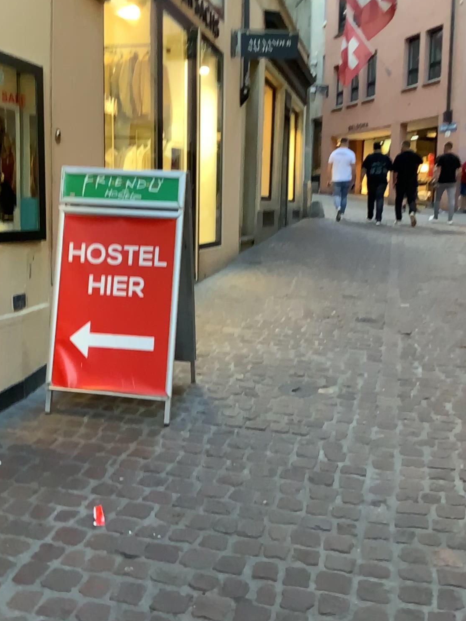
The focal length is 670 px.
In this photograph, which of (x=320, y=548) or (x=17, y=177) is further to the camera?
(x=17, y=177)

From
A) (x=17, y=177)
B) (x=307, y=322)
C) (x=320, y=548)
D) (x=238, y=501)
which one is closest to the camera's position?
(x=320, y=548)

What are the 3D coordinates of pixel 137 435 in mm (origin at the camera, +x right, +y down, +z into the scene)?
(-416, 544, 2974)

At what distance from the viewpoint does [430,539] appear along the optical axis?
2.20 metres

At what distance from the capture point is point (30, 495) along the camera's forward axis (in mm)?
2424

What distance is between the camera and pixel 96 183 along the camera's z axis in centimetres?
323

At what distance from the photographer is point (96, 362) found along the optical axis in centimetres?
323

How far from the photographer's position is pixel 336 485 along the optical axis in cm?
255

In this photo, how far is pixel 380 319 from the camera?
4.98m

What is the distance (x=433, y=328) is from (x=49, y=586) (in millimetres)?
3467

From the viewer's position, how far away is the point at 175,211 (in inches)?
124

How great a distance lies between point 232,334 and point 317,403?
126 cm

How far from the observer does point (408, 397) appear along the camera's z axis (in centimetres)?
347

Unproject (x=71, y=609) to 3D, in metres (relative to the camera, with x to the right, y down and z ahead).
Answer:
(-0.43, 0.80, 1.85)

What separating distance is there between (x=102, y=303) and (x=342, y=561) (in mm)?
1682

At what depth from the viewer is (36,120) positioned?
3494 mm

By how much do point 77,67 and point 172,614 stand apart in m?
2.95

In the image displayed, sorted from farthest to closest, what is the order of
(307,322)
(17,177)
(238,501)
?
(307,322), (17,177), (238,501)

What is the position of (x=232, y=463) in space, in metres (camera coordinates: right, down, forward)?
(0.00, 0.61, 2.72)

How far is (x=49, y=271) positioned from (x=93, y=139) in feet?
2.91

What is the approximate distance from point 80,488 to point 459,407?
188 cm
